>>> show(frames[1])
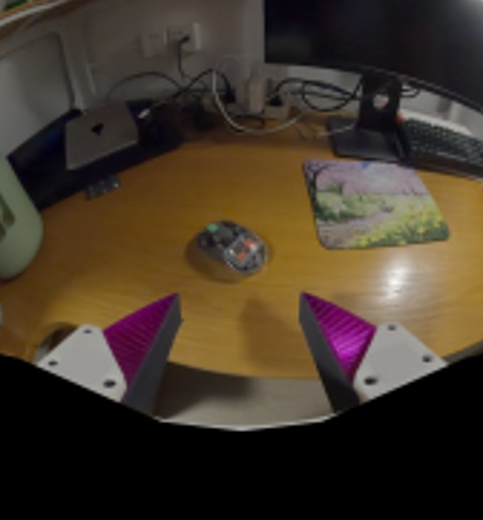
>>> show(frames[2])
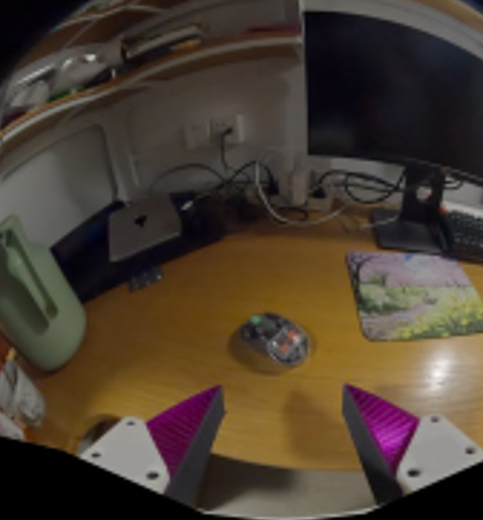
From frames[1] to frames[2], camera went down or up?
up
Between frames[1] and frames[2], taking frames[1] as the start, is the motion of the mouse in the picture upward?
no
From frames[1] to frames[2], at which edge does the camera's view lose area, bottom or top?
bottom
